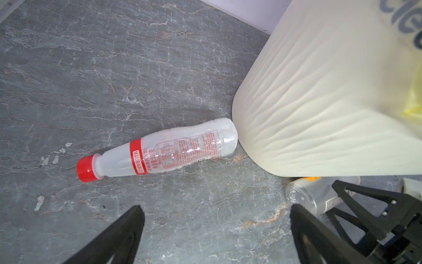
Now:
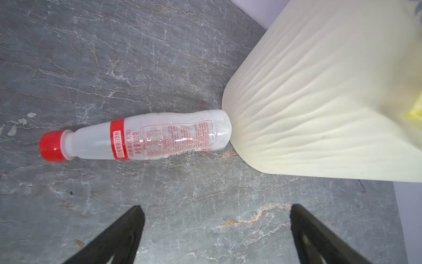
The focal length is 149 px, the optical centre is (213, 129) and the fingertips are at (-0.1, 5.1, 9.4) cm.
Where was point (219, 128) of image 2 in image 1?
[225, 136]
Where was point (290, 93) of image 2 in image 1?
[294, 101]
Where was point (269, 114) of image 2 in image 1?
[277, 121]
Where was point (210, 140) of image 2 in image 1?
[218, 148]
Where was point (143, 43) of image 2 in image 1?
[150, 68]
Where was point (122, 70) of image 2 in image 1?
[135, 95]
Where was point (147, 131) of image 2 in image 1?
[161, 148]
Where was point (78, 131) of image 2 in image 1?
[105, 153]
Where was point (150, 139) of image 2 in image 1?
[164, 154]
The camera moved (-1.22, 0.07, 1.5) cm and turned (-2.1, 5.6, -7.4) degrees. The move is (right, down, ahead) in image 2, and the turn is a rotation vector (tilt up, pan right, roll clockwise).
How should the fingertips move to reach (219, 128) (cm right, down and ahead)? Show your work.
Same point in image 1: (225, 136)
Lens distortion: small
Without the rotation = (225, 136) rotated by (2.1, -5.6, 7.4) degrees = (210, 131)
Disparity in x = 210 - 219 = -9 px, too small to triangulate
Depth by eye ~ 19.8 cm
Right of the camera = (x - centre x) * depth / focal length = (219 - 213) * 19.8 / 149 = 0.8 cm
Down from the camera = (y - centre y) * depth / focal length = (128 - 129) * 19.8 / 149 = -0.1 cm
Offset = (right, down, depth) - fingertips = (0.8, -0.1, 19.8) - (-0.1, 5.1, 9.4) = (0.9, -5.2, 10.4) cm
Is that point where the fingertips would close? no
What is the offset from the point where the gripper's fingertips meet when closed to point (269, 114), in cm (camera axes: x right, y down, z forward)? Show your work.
Same point in image 1: (277, 121)
Lens distortion: small
Without the rotation = (277, 121) rotated by (2.1, -5.6, 7.4) degrees = (261, 123)
Disparity in y = 123 - 114 = 9 px, too small to triangulate
Depth by eye ~ 18.6 cm
Right of the camera = (x - centre x) * depth / focal length = (269 - 213) * 18.6 / 149 = 7.0 cm
Down from the camera = (y - centre y) * depth / focal length = (114 - 129) * 18.6 / 149 = -1.9 cm
Offset = (right, down, depth) - fingertips = (7.0, -1.9, 18.6) - (-0.1, 5.1, 9.4) = (7.1, -7.0, 9.2) cm
Is that point where the fingertips would close? no
